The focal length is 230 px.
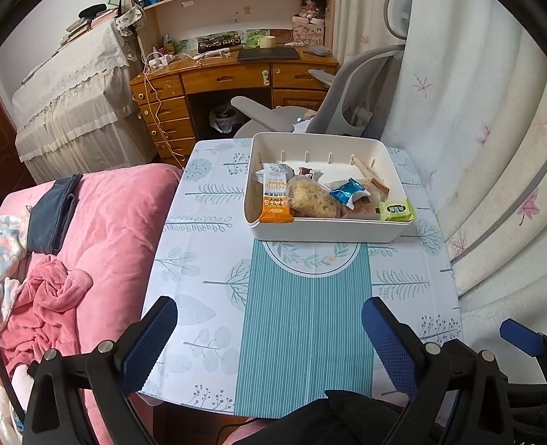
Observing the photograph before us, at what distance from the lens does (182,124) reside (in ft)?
4.19

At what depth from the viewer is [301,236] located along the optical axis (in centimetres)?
42.4

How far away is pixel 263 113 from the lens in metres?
0.66

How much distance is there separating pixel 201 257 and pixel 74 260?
0.59m

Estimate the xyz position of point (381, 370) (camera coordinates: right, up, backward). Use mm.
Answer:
(194, -255, -308)

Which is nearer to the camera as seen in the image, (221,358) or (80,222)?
(221,358)

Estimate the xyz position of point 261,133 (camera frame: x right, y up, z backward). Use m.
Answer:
(-0.028, 0.208, -0.511)

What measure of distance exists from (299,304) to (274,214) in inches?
6.39

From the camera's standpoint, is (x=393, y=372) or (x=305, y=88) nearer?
(x=393, y=372)

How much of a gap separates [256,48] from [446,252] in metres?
1.37

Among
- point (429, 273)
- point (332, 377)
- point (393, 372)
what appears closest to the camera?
point (393, 372)

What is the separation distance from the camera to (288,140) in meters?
0.53

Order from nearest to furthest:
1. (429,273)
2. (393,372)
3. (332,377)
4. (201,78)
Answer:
(393,372)
(332,377)
(429,273)
(201,78)

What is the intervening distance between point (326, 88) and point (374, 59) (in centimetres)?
72.9

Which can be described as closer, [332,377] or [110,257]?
[332,377]

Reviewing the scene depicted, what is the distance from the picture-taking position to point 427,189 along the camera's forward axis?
52.8cm

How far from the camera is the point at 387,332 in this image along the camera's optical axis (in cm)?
8.4

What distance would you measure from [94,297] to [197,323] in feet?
1.38

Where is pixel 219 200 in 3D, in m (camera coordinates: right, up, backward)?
(-0.124, 0.051, -0.515)

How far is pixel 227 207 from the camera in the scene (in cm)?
50.3

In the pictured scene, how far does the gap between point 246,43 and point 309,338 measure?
1.58 m

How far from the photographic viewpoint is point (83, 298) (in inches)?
19.58

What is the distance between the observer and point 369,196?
0.42 meters
